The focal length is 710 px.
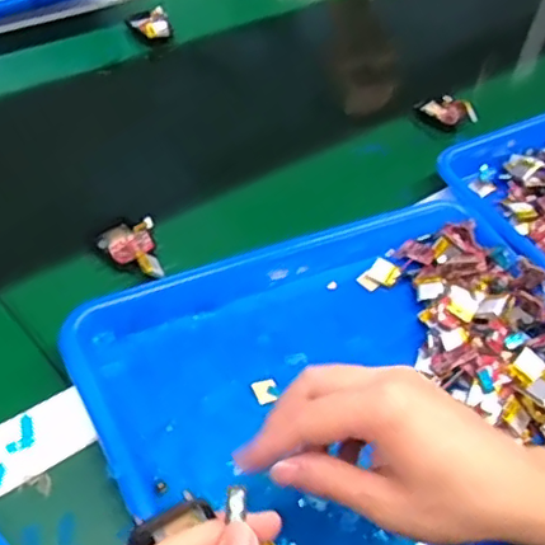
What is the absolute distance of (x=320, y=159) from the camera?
28.48 inches

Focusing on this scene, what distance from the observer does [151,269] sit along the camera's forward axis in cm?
50.6

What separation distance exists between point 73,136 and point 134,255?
0.824 feet

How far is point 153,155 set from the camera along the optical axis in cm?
77.5

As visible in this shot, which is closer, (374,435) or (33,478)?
(374,435)

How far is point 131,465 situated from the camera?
0.394 metres

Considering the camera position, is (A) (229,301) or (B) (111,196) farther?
(B) (111,196)

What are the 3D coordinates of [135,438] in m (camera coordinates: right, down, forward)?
(-0.080, 0.097, 0.410)

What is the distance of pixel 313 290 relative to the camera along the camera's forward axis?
51.7 cm

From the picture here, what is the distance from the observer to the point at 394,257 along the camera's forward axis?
0.540m

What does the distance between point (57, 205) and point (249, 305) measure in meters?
0.293

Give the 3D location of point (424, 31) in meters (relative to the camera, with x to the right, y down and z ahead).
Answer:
(0.329, -0.518, 1.551)

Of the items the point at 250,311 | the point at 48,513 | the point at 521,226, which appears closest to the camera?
the point at 48,513

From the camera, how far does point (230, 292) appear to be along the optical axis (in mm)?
493

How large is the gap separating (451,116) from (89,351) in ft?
1.361

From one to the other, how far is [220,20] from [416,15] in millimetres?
418

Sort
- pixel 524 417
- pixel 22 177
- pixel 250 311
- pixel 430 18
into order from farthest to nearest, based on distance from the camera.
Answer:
1. pixel 430 18
2. pixel 22 177
3. pixel 250 311
4. pixel 524 417

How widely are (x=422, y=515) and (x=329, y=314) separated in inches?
8.48

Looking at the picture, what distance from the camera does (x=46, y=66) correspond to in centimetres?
69.4

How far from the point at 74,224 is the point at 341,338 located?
332 mm

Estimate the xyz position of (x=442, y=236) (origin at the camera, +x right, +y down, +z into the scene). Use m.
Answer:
(0.129, -0.027, 0.531)

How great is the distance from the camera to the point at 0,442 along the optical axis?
41.4 centimetres

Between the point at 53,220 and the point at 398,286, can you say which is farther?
the point at 53,220
